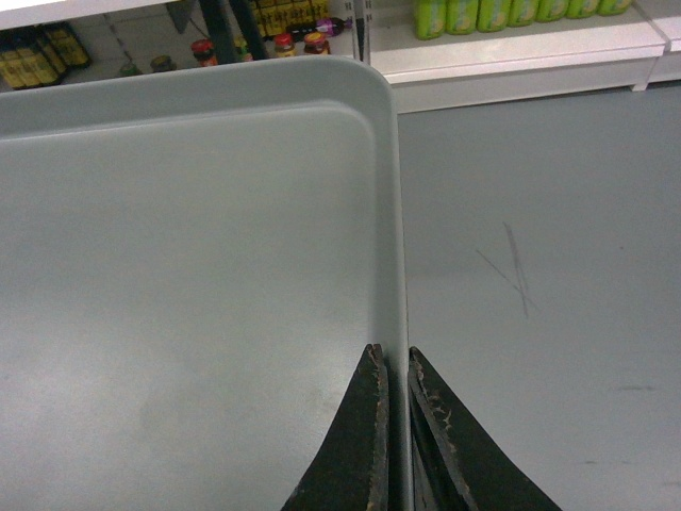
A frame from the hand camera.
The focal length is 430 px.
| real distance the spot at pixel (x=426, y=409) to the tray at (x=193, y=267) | 3.3 inches |
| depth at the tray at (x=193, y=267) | 5.1 inches |
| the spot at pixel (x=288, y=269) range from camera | 4.9 inches |
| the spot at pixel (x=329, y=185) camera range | 5.6 inches |
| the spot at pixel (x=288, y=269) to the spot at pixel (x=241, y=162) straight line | 2.1 inches |
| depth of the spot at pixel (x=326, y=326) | 4.4 inches |
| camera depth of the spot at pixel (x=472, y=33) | 56.5 inches |
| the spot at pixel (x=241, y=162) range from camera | 6.1 inches |
